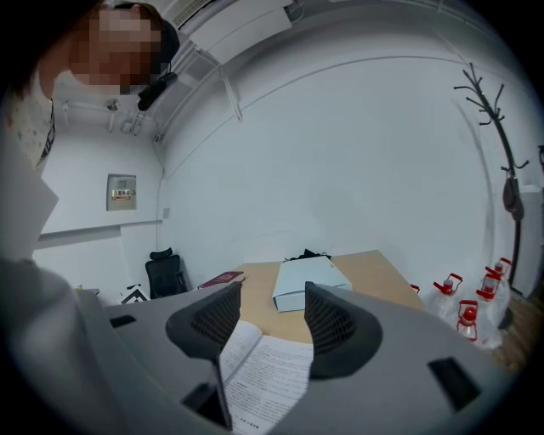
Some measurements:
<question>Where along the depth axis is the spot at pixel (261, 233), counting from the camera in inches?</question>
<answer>37.4 in</answer>
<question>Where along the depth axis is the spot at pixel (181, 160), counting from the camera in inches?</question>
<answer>55.8 in</answer>
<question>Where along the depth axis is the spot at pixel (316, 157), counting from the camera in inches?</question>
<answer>28.8 in</answer>
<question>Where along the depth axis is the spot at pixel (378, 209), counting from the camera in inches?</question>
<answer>23.6 in</answer>
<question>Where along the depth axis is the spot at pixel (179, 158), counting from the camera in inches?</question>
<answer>56.5 in</answer>
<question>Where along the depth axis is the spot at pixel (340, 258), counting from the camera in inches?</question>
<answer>26.2 in</answer>
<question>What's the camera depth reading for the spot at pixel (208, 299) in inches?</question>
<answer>2.8 in</answer>
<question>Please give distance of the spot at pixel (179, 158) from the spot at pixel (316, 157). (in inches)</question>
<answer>68.8 in</answer>
